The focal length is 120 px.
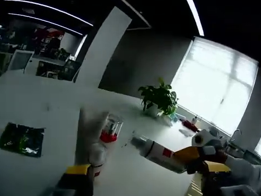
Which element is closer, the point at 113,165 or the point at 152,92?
the point at 113,165

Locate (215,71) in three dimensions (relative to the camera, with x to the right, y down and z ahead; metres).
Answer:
(1.787, -0.652, 1.952)

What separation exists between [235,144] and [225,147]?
1.175 feet

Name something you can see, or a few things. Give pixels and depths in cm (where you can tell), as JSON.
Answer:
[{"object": "bottle", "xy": [154, 149], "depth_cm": 17.5}, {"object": "white table", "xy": [37, 171]}]

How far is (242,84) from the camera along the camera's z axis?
4.910 ft

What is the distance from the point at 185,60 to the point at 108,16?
7.222 ft

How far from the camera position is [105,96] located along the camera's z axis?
1084 mm

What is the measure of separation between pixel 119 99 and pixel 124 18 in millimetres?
2632

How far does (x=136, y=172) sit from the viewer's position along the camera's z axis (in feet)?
1.01

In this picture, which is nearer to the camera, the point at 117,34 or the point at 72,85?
the point at 72,85

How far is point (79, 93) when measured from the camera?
809 mm

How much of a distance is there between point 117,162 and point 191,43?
298.4 cm

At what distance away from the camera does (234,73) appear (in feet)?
5.39

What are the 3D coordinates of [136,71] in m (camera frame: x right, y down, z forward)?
(0.171, -0.732, 3.189)

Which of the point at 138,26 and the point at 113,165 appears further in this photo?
the point at 138,26

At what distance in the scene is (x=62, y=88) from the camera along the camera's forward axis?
29.73 inches

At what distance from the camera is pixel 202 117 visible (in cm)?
201.0

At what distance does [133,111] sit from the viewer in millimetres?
959
